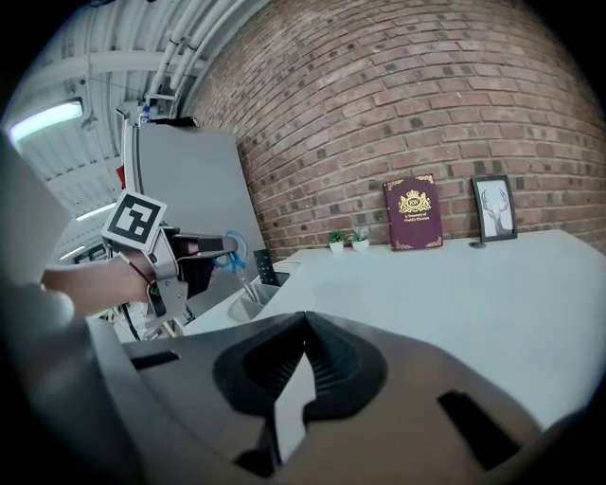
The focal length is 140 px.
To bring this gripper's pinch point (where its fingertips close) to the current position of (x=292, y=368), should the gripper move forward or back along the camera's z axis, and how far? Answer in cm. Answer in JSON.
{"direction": "back", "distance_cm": 2.0}

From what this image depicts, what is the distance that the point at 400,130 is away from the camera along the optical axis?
0.354 meters

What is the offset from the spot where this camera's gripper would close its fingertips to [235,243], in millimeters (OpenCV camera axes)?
(-113, -50, 128)

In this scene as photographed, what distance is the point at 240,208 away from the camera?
700mm

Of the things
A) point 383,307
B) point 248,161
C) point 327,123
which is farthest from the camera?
point 248,161

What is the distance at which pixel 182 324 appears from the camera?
412 mm

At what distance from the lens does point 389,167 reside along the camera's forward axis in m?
0.422

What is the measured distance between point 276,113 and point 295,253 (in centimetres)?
72.2

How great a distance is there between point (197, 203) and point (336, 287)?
24.80 inches

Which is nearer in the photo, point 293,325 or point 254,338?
point 254,338

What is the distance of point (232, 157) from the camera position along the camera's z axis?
0.662 meters

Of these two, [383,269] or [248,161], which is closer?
[383,269]

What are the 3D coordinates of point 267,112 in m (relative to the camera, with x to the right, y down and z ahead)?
(-0.192, -0.675, 0.579)

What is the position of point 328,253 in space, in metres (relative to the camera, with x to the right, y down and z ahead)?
(0.100, 0.048, 0.601)

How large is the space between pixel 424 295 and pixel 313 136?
2.143 feet

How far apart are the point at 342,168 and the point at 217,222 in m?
0.585

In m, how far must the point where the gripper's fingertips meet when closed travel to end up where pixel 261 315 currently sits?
0.116

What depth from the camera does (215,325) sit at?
1.023 feet

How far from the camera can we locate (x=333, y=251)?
0.576 meters

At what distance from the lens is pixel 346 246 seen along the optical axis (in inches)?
23.75

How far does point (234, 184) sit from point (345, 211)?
0.572 m

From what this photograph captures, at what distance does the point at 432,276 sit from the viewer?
0.867 ft

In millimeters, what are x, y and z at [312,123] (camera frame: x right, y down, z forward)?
(35, -497, 498)

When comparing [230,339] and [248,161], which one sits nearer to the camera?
[230,339]

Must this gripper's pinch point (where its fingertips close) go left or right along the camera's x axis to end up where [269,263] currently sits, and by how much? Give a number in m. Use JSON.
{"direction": "left", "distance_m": 0.063}

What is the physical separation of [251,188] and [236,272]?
72.5cm

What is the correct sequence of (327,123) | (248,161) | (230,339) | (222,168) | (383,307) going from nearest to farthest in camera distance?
(230,339) < (383,307) < (327,123) < (222,168) < (248,161)
